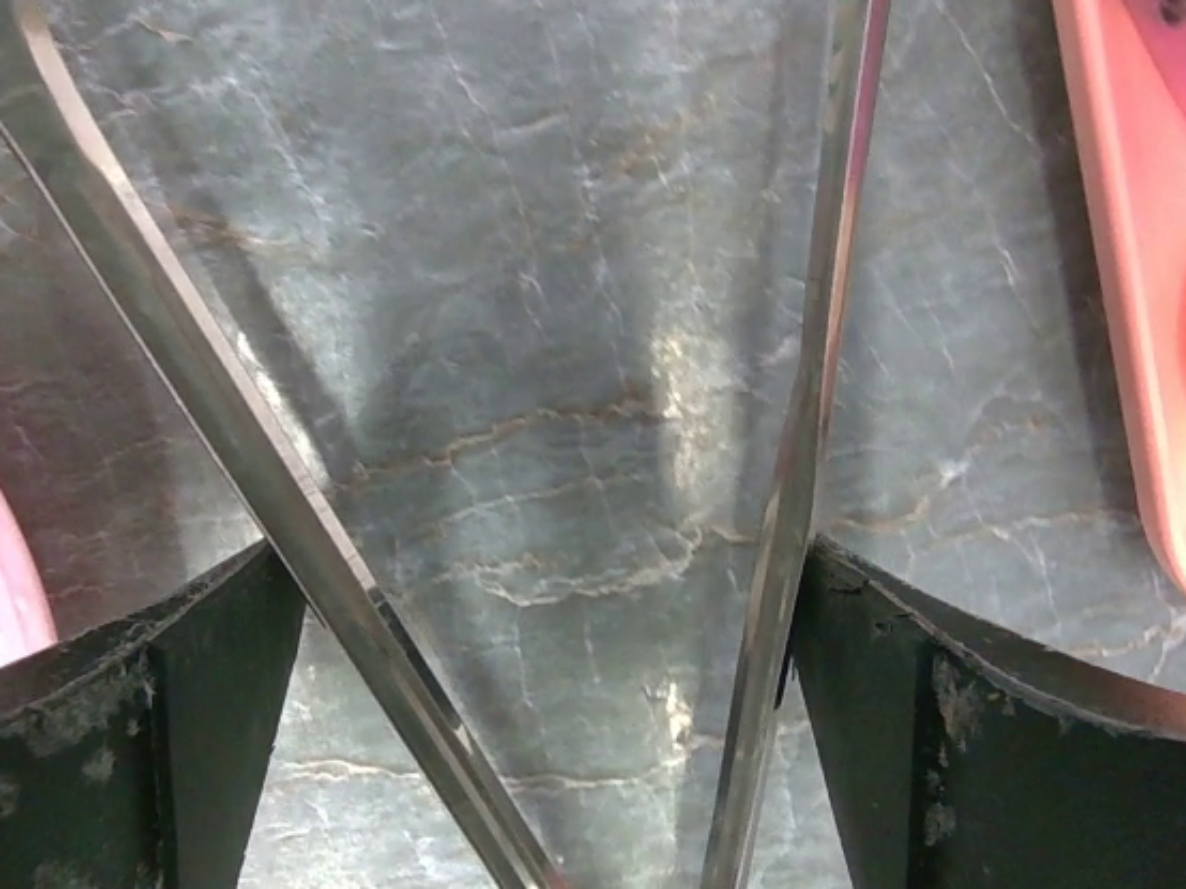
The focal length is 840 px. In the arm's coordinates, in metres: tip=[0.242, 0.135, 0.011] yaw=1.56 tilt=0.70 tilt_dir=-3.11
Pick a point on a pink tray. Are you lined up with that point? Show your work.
Pink tray: at (1161, 200)
Where the gripper would land, going straight down: (539, 547)
Error right in the picture: about 0.102 m
Error up in the picture: about 0.060 m
Picture right, in the arm's axes = (cos(yaw), sin(yaw)) = (cos(1.56), sin(1.56)) = (0.011, 1.000)
Picture up, in the arm's axes = (-sin(yaw), cos(yaw)) = (-1.000, 0.011)
Move = error right * picture right + error up * picture up = 0.102 * (0.011, 1.000) + 0.060 * (-1.000, 0.011) = (-0.059, 0.103) m
New position = tip + move = (0.242, 0.135) + (-0.059, 0.103) = (0.183, 0.238) m
Distance to move = sqrt((-0.059)^2 + 0.103^2) = 0.119 m
Lined up (within 0.02 m)? 0.119 >= 0.02, so no
